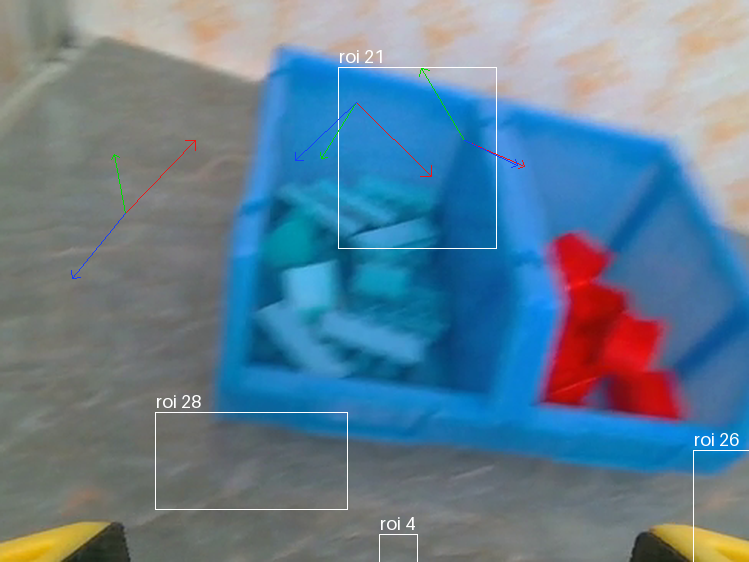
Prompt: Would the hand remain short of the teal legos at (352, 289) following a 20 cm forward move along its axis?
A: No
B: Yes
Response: B

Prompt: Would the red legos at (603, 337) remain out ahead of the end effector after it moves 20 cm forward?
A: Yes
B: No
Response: A

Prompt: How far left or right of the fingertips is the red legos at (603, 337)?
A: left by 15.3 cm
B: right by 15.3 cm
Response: B

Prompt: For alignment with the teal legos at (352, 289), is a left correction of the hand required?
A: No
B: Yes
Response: B

